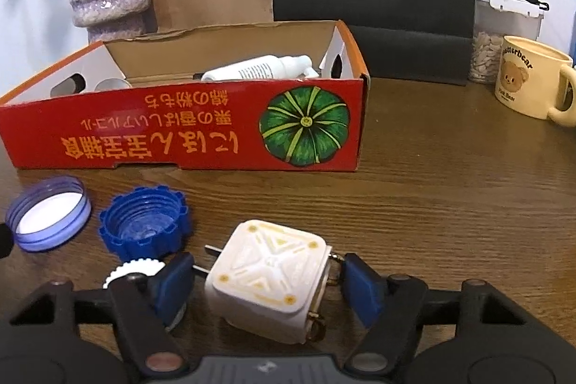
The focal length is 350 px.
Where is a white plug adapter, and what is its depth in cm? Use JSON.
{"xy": [265, 284], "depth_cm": 11.8}
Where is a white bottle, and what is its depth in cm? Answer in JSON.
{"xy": [265, 67], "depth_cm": 24.0}
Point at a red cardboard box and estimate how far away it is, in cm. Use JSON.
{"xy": [54, 120], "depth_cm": 24.2}
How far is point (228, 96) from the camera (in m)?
0.218
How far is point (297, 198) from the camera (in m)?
0.225
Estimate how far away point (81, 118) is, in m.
0.239
